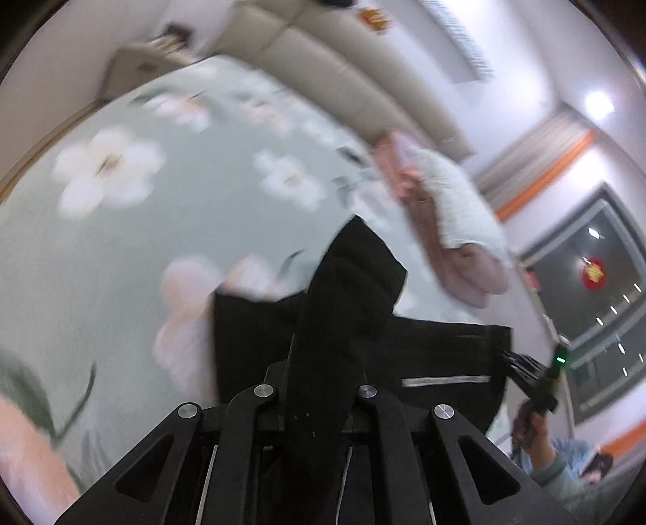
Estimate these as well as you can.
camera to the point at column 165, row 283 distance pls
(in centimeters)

23.7 centimetres

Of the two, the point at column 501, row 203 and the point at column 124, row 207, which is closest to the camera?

The point at column 124, row 207

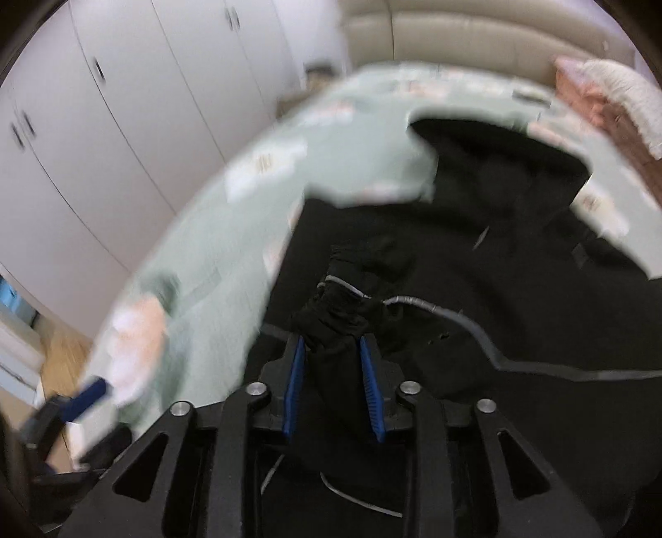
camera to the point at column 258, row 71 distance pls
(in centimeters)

119.5 centimetres

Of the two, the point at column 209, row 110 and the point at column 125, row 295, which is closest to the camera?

The point at column 125, row 295

